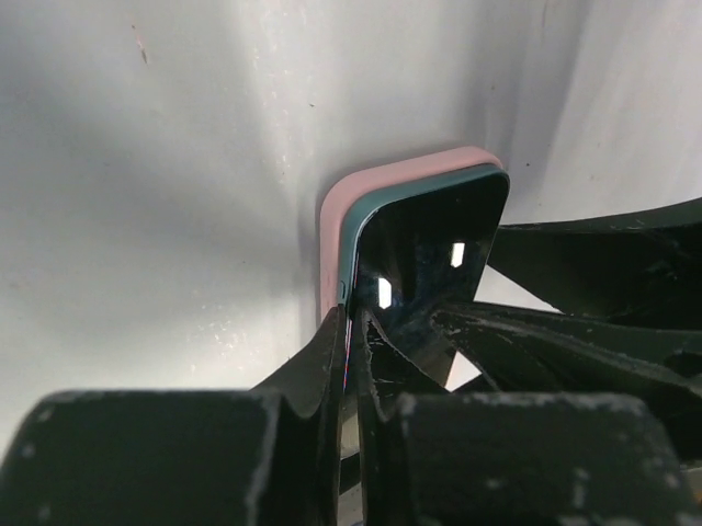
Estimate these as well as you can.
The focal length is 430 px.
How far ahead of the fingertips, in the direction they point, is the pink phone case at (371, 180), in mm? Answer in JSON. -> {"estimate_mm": 28}
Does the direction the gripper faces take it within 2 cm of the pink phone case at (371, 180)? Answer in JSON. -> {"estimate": false}
